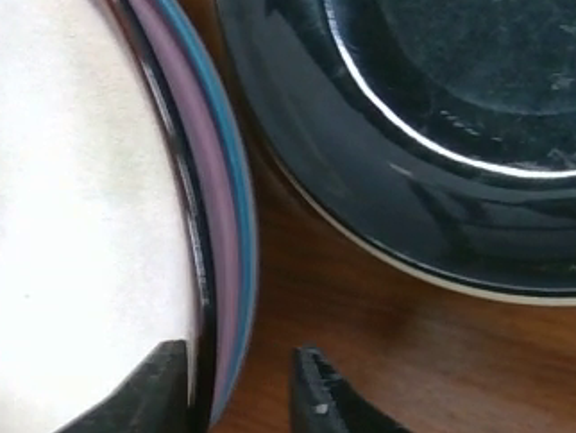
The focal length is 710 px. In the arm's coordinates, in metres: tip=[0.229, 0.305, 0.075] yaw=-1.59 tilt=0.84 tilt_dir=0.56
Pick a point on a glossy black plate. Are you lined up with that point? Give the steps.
Glossy black plate: pixel (514, 47)
Where the gripper would land if lowered straight down: (238, 357)
Error right in the picture: about 0.044 m
Error up in the picture: about 0.065 m
Picture right, in the arm's axes = (cos(yaw), sin(yaw)) = (cos(-1.59), sin(-1.59)) = (-0.019, -1.000)
Picture up, in the arm's axes = (-sin(yaw), cos(yaw)) = (1.000, -0.019)
Move = error right * picture right + error up * picture up = 0.044 * (-0.019, -1.000) + 0.065 * (1.000, -0.019) = (0.064, -0.045) m
Goal = tip + move = (0.229, 0.305) + (0.064, -0.045) = (0.293, 0.260) m
Length of the move = sqrt(0.064^2 + (-0.045)^2) = 0.078 m
Lined up (within 0.02 m)? 0.078 >= 0.02, so no
